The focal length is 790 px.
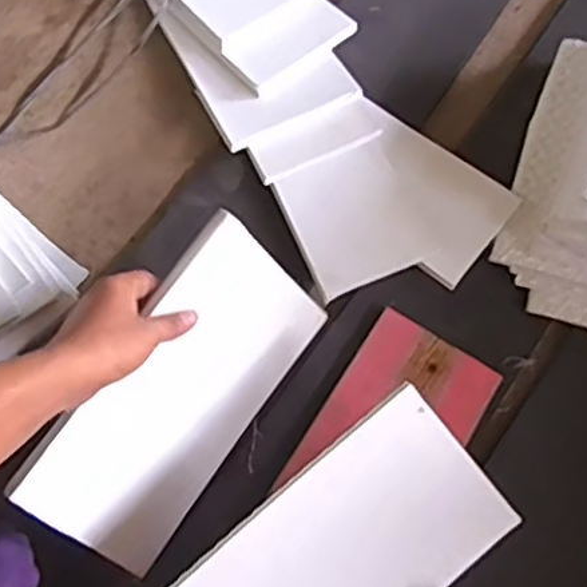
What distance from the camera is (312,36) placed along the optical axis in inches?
30.35

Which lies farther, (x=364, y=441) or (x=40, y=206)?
(x=40, y=206)

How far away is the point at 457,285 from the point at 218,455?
272mm

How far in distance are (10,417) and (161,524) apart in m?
0.226

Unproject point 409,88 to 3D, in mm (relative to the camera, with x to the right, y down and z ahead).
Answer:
(125, -221, 848)

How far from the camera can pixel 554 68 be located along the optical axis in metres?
0.827

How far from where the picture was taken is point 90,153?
78.2 centimetres

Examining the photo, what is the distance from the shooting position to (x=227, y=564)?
59.0 cm

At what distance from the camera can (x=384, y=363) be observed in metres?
0.746

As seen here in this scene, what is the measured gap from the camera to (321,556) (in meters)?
0.605

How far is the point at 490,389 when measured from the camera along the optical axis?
0.752 meters

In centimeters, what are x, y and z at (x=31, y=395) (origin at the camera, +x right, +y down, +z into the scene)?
(-17.3, 6.7, 51.0)

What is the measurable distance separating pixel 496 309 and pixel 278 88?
297mm

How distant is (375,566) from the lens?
0.609 m

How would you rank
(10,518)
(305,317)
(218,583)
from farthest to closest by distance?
(305,317) > (10,518) > (218,583)

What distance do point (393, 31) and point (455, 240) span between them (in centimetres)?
26.1

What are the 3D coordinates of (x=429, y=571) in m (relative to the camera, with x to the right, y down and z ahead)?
(0.102, 0.209, 0.614)

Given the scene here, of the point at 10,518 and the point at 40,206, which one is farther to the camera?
the point at 40,206

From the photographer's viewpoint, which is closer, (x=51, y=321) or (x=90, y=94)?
(x=51, y=321)

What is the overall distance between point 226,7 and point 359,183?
0.750 ft

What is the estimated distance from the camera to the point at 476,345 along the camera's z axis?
75.8 centimetres

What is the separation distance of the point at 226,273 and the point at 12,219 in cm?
21.1

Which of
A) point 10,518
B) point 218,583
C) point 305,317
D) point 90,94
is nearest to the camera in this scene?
point 218,583
